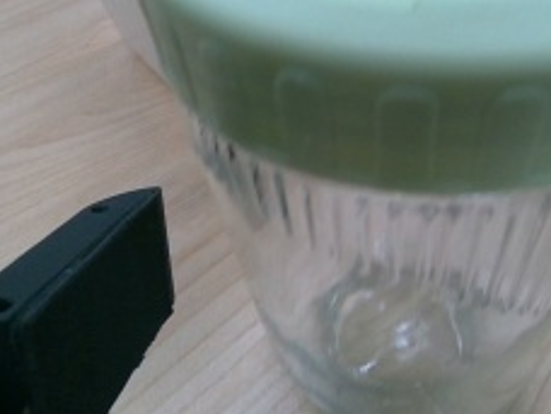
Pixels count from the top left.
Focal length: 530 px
is the spot at pixel (172, 158) behind the pale green screw lid located at (450, 18) depth-wise
(yes/no)
=> Yes.
What depth does the camera see the spot at pixel (13, 173) at?
=> Roughly 240 mm.
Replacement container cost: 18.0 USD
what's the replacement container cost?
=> 18.0 USD
Guess how far the spot at pixel (523, 165) is from the lens.
=> Roughly 48 mm.
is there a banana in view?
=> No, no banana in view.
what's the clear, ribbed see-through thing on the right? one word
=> Jar
Looking at this photo, what's the depth of the spot at pixel (209, 347)?
=> Roughly 178 mm.
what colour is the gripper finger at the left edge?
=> The gripper finger is black.
